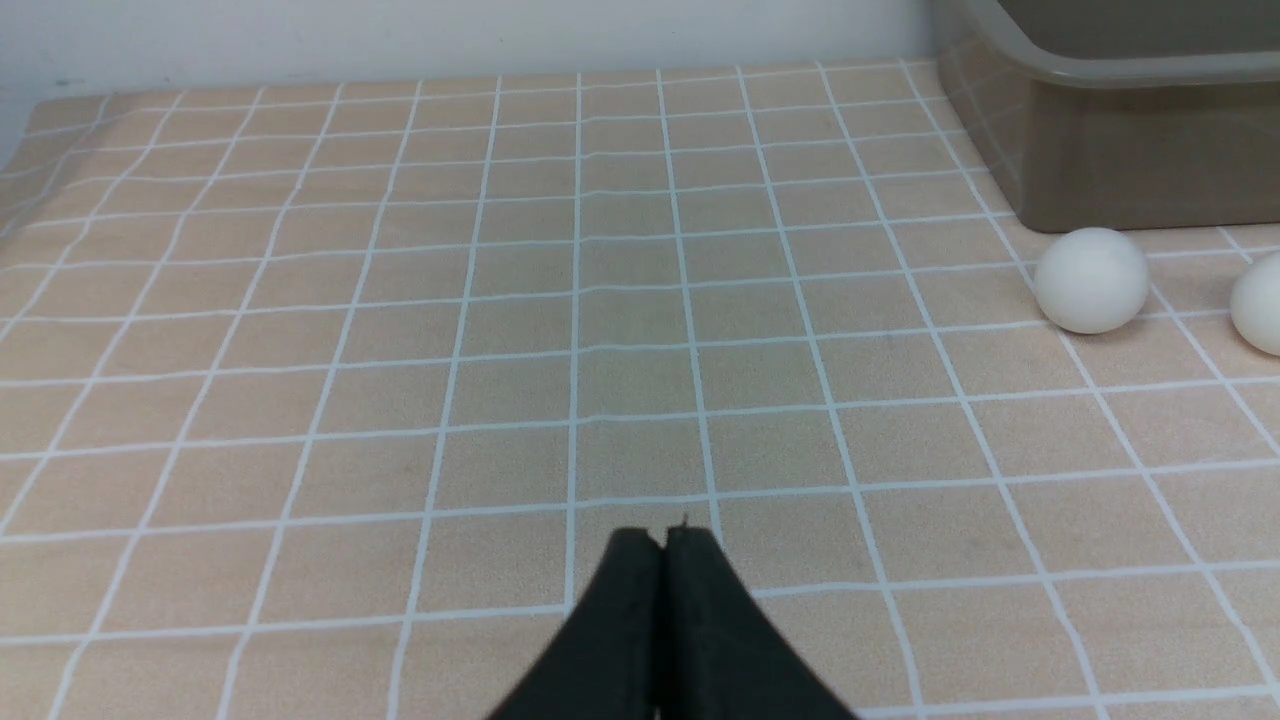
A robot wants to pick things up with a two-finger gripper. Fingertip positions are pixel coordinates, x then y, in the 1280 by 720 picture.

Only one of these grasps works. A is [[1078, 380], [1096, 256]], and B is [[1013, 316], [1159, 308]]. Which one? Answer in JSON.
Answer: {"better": "B", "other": "blocked"}

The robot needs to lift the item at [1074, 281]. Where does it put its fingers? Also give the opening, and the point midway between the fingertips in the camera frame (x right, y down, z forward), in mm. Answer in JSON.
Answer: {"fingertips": [[1015, 284], [1152, 333]], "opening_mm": 52, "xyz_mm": [168, -25, 349]}

